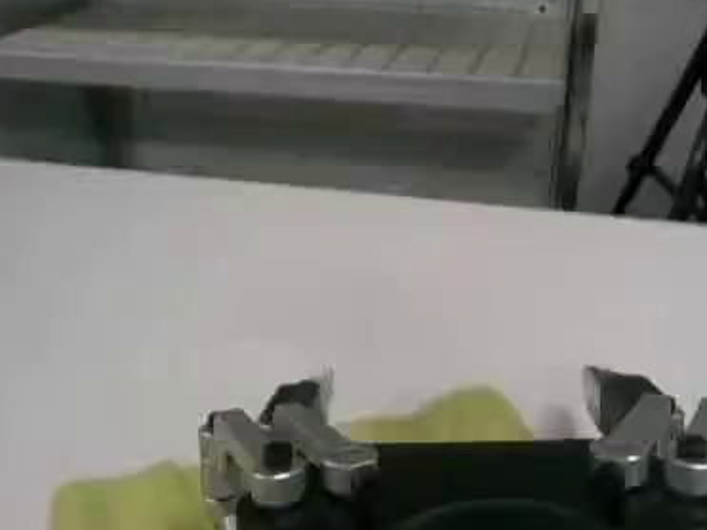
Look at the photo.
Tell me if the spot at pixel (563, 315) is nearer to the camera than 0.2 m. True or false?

false

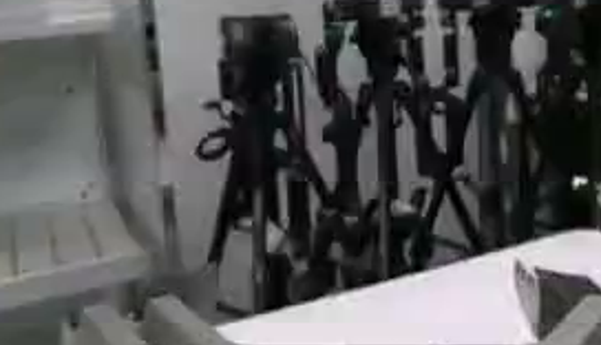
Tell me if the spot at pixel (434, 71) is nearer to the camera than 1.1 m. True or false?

false

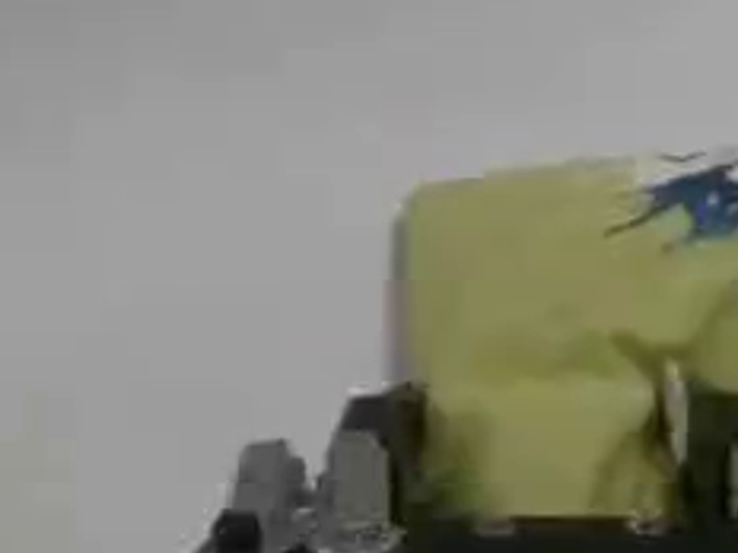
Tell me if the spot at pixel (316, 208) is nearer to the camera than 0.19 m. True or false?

false

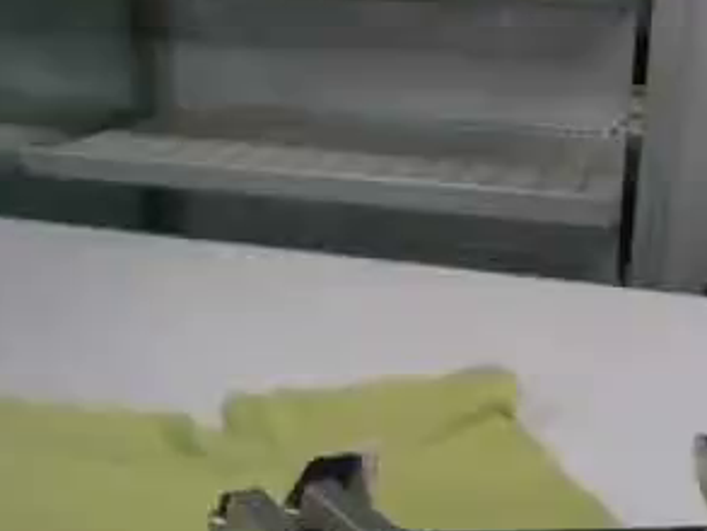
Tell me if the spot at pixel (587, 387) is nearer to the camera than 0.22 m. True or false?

false

